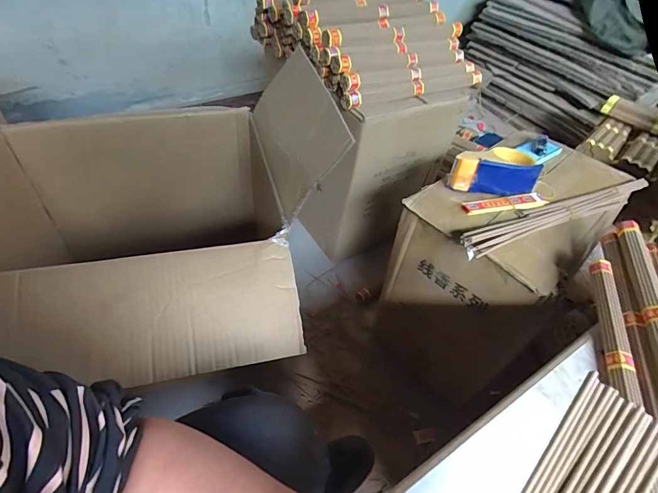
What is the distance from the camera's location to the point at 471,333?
782mm

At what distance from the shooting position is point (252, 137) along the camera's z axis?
792 millimetres

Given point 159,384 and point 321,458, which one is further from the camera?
point 159,384

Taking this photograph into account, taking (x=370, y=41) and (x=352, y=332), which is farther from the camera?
(x=352, y=332)

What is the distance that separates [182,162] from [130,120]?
0.134 meters

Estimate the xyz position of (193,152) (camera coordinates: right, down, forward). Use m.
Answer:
(-0.283, -0.195, 0.805)

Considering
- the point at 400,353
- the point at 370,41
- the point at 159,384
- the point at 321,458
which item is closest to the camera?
the point at 321,458

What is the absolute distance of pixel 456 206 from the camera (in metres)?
0.647

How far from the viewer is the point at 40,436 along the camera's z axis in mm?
197

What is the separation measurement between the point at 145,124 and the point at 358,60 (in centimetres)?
42.5

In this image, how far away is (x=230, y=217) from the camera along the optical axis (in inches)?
37.25

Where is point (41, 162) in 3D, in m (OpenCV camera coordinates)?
(-0.561, -0.164, 0.755)

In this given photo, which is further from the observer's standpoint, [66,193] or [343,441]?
[66,193]

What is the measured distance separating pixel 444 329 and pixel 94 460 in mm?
706

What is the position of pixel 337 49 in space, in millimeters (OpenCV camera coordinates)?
(16, -371, 726)

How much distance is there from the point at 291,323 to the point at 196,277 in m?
0.134

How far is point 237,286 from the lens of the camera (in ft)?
1.624

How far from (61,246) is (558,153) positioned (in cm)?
104.5

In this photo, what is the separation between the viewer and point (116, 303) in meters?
0.466

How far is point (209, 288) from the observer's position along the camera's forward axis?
19.11 inches

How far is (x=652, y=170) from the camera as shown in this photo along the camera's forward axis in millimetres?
1044

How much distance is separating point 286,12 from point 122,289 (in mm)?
594

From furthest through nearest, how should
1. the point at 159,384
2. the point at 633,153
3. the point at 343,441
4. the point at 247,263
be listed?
the point at 633,153 → the point at 343,441 → the point at 247,263 → the point at 159,384
